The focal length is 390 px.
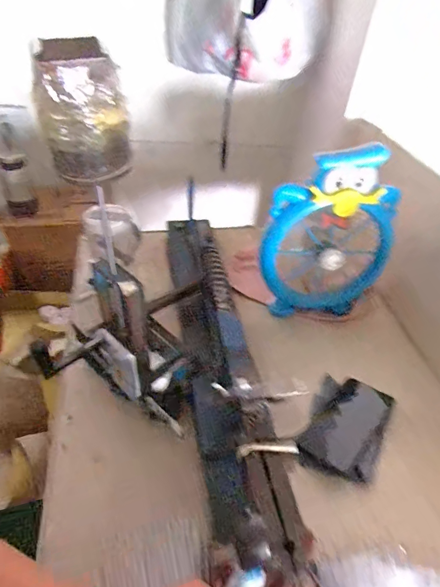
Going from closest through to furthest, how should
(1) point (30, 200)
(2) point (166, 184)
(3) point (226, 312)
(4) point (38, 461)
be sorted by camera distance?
1. (3) point (226, 312)
2. (4) point (38, 461)
3. (1) point (30, 200)
4. (2) point (166, 184)

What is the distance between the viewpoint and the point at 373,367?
0.677 m

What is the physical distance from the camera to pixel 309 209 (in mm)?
622

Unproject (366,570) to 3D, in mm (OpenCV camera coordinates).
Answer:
(139, 262, 368)

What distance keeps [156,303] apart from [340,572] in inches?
16.88

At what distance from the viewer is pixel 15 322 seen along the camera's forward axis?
1145 millimetres

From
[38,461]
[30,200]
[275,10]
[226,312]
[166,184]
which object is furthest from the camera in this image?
[166,184]

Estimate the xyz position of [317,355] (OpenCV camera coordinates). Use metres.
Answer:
(0.180, 0.115, 0.720)

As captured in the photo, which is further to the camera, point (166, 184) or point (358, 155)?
point (166, 184)

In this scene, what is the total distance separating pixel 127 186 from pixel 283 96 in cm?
59.0

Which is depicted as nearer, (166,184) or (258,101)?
(258,101)

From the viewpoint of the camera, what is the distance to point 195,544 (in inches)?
17.41

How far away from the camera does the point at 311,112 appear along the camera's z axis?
1.209 metres

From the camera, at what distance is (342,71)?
3.621 ft

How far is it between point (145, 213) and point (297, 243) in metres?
0.868

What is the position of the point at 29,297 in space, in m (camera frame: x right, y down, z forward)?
(-0.544, 0.012, 1.111)

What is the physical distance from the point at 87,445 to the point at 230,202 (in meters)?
1.085

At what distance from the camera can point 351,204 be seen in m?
0.612

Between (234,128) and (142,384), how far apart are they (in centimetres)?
91.6

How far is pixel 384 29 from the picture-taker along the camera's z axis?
2.640 feet

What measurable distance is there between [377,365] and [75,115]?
0.610 metres

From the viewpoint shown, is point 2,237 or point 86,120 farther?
point 2,237

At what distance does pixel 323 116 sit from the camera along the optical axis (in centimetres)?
124.4
